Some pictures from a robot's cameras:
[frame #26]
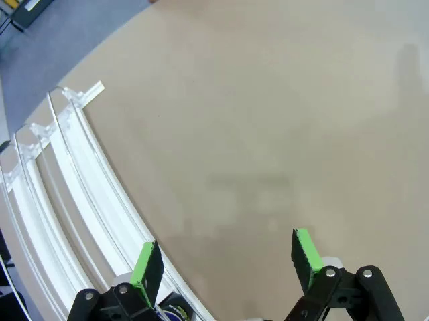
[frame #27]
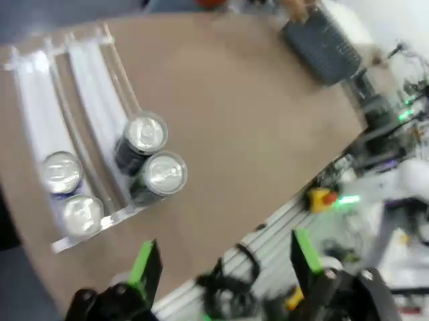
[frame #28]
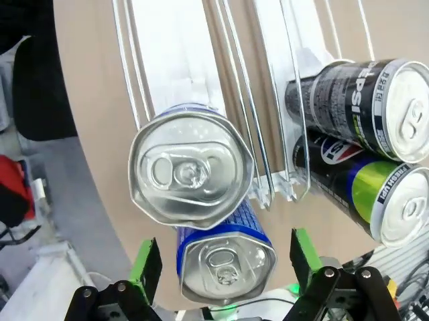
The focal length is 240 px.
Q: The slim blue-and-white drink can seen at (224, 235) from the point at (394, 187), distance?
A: About 9.4 cm, straight-line.
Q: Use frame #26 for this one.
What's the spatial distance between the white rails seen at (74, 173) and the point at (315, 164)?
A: approx 28.6 cm
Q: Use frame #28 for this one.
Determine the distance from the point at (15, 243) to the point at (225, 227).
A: Roughly 151.7 cm in a straight line.
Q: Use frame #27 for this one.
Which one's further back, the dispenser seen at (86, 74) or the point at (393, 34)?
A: The point at (393, 34) is farther.
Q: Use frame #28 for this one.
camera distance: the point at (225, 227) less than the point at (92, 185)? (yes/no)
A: yes
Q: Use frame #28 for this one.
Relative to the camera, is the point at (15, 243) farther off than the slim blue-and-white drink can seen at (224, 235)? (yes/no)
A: yes
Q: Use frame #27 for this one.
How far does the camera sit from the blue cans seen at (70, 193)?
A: 23.7 cm.
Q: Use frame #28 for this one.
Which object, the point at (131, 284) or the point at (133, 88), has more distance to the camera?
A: The point at (133, 88) is farther.
